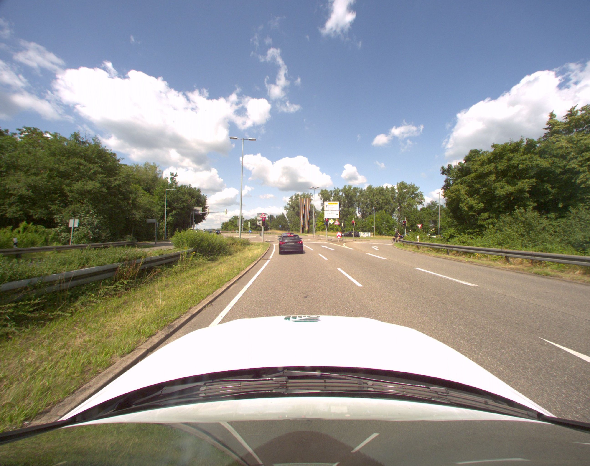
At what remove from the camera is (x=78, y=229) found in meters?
18.0

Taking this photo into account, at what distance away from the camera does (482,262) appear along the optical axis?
10.5 metres

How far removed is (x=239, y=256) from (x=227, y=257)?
3.99 ft

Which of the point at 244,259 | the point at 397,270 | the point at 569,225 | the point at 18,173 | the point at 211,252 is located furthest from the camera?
the point at 18,173

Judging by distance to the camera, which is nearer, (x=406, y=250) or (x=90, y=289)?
(x=90, y=289)

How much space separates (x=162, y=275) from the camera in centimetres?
639

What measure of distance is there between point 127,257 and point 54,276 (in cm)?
169

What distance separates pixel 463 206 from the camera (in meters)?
22.1

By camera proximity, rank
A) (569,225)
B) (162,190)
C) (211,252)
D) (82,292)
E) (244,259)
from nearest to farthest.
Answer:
(82,292), (211,252), (244,259), (569,225), (162,190)

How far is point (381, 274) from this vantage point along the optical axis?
7.81 meters

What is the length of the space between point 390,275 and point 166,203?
41.7m

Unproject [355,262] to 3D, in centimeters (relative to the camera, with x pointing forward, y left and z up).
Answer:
(1102, -284, -150)

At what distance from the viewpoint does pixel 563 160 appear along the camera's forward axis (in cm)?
1811

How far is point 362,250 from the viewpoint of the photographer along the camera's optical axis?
17464 millimetres

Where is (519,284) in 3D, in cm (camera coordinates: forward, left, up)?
(638, -636, -152)

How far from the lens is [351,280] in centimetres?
688

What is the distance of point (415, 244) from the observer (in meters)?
18.1

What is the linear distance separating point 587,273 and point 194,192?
59316mm

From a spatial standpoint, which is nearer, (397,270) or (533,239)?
(397,270)

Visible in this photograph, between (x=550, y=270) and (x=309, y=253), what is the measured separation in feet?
36.6

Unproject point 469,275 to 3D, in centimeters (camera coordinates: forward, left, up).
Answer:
(780, -602, -152)

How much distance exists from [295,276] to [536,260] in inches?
401

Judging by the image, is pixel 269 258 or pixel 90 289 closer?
pixel 90 289
